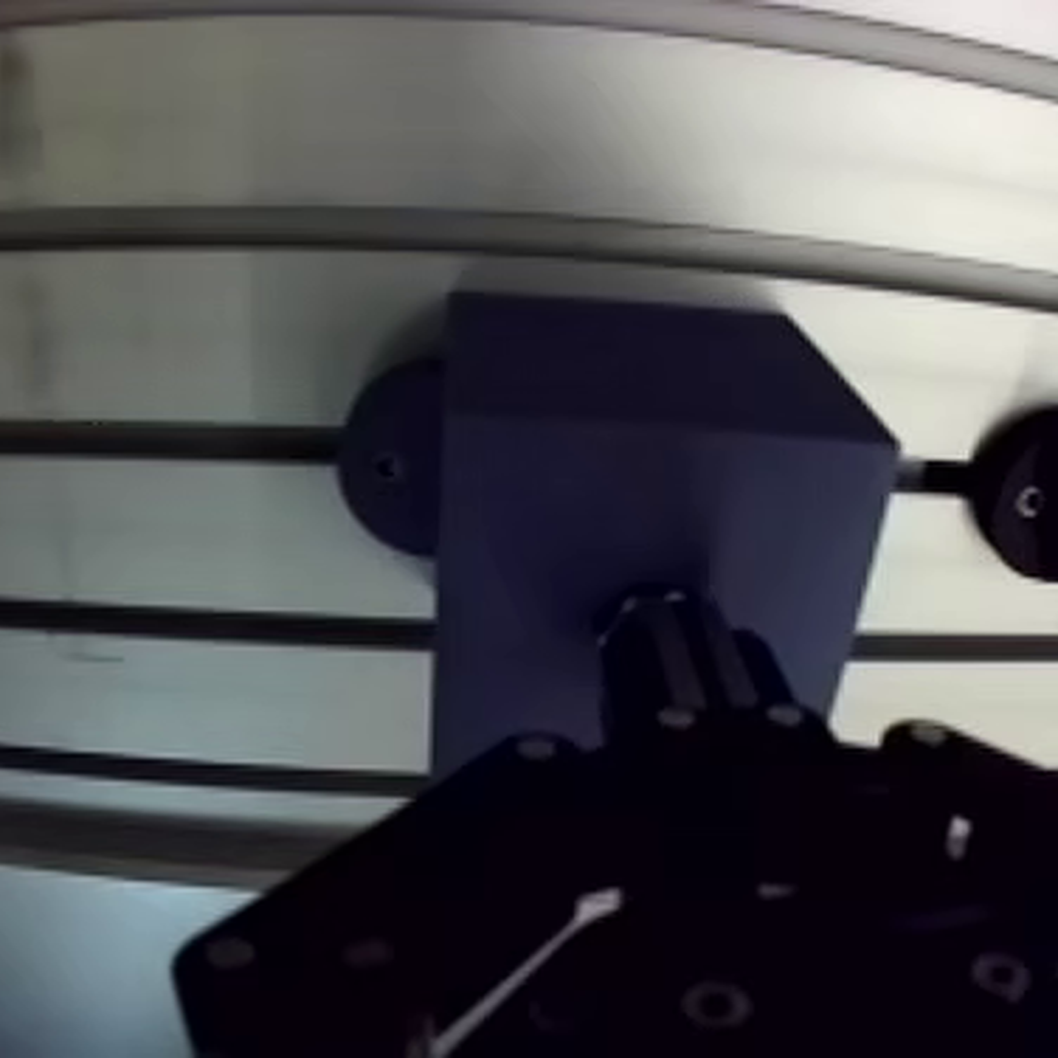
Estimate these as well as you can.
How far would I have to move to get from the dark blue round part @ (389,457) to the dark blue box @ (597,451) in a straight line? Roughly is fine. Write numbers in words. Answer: seven centimetres
